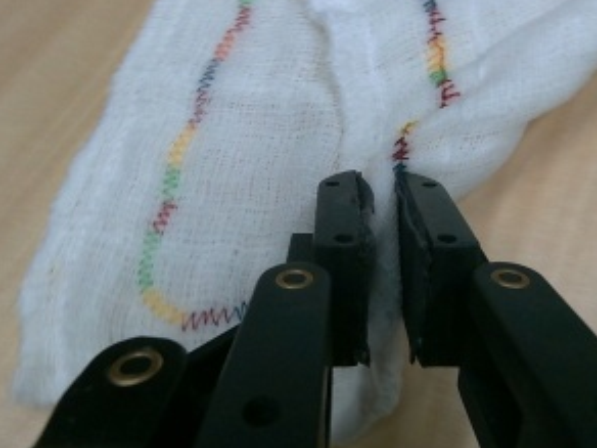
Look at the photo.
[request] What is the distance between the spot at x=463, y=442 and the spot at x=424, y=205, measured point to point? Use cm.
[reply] Approximately 5.3 cm.
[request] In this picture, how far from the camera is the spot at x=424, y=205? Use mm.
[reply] The spot at x=424, y=205 sits about 88 mm away.
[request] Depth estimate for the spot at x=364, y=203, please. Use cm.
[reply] Around 9.9 cm.
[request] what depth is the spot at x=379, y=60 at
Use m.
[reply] I'd estimate 0.123 m.
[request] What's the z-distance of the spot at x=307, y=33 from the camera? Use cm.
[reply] 13.5 cm or so.
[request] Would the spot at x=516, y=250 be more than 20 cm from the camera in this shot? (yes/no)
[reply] no
